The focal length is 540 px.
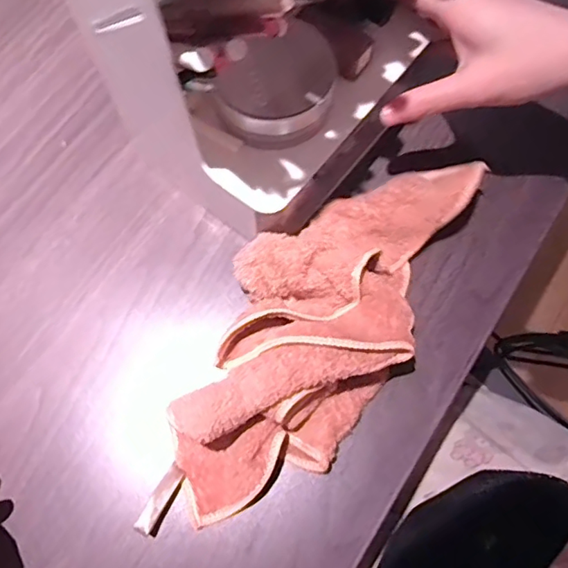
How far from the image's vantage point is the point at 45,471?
1.090 ft

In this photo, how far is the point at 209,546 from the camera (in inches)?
12.45

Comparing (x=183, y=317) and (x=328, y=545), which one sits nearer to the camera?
(x=328, y=545)

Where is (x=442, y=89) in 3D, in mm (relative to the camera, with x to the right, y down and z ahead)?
(95, -116, 323)

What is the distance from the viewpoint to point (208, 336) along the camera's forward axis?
36.1 centimetres

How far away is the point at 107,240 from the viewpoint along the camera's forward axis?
0.385 m

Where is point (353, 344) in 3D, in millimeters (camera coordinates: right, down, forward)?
(39, 34, 307)

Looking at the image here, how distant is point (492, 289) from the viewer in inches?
14.41

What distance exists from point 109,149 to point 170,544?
27.6cm

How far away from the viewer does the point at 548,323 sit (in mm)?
1121

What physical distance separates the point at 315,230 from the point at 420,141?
0.378ft

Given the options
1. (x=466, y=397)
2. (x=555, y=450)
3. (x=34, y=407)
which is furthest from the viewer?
(x=466, y=397)

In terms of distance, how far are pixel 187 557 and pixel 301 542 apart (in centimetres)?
6.7

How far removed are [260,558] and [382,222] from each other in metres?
0.220

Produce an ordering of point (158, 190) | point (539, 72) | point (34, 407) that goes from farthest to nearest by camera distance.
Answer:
point (158, 190), point (34, 407), point (539, 72)

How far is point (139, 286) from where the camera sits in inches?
14.68

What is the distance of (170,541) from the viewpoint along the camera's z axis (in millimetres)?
318

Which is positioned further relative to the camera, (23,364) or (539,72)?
(23,364)

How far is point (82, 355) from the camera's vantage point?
1.163ft

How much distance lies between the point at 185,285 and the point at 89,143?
0.449 ft

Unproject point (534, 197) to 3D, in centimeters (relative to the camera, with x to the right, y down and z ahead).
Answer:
(17.8, -6.1, 38.5)

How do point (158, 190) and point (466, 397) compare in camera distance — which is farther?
point (466, 397)

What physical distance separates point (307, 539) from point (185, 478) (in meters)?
0.081
